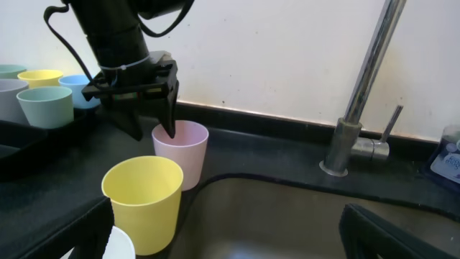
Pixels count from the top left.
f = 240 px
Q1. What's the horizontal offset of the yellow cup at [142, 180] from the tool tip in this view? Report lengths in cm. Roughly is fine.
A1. 10 cm to the left.

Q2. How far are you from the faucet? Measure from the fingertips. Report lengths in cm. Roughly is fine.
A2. Roughly 34 cm.

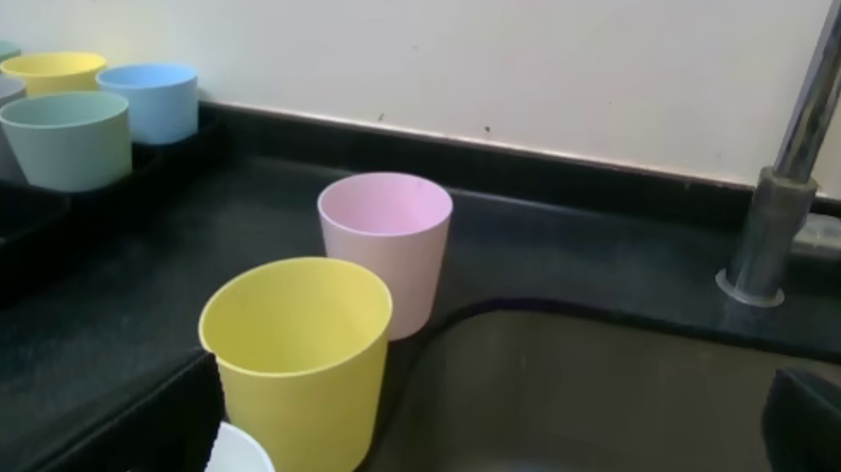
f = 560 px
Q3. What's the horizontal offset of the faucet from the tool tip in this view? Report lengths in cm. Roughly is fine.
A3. 19 cm to the right.

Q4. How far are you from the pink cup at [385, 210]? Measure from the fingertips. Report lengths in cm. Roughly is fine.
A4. Roughly 26 cm.

